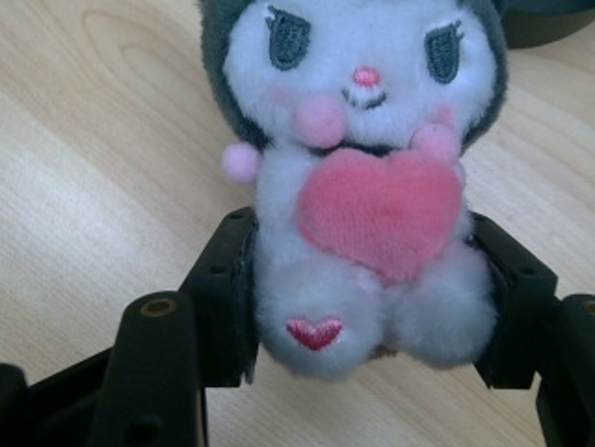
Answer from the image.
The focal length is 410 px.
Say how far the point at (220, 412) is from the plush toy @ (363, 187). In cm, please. Best guess: 14.0 centimeters.
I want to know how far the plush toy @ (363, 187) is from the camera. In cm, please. About 6.7 centimeters.
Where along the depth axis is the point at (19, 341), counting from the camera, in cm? Approximately 17.0 centimeters.
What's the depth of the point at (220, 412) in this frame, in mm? Roughly 170 millimeters.
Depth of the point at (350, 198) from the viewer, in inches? That's 2.6 inches.
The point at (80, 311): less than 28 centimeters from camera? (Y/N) Y
